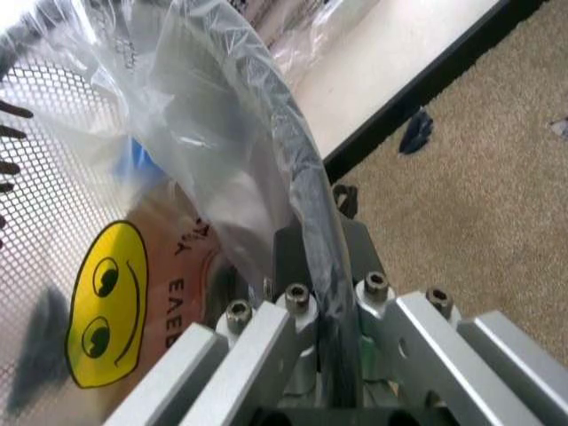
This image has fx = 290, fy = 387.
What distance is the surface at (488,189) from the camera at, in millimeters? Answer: 385 millimeters
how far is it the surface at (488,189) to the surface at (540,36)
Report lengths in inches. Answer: 7.1 inches
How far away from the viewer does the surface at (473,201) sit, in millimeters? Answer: 394 millimeters
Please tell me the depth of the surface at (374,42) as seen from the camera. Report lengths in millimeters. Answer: 415 millimeters
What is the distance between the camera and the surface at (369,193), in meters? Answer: 0.508 meters
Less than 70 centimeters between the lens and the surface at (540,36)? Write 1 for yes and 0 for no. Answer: 1
